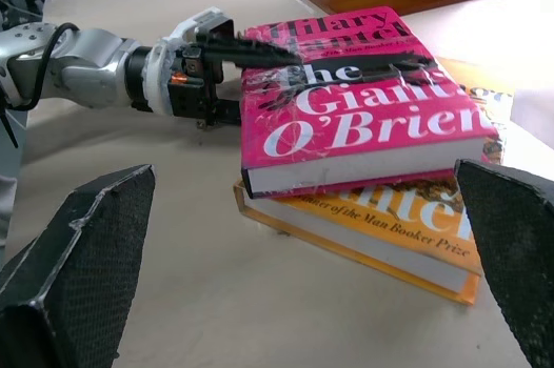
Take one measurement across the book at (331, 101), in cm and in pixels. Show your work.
Actual size ≈ 14.7 cm
Endpoints: (241, 112), (459, 86)
Apparent size = √((459 - 241)² + (112 - 86)²) = 220 px
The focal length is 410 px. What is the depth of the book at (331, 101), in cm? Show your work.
Distance = focal length × actual size / apparent size = 410 × 14.7 / 220 = 27.4 cm
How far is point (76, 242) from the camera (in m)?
0.064
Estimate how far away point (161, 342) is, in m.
0.217
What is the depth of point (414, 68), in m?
0.297
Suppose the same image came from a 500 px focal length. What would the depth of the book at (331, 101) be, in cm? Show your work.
Distance = focal length × actual size / apparent size = 500 × 14.7 / 220 = 33.4 cm
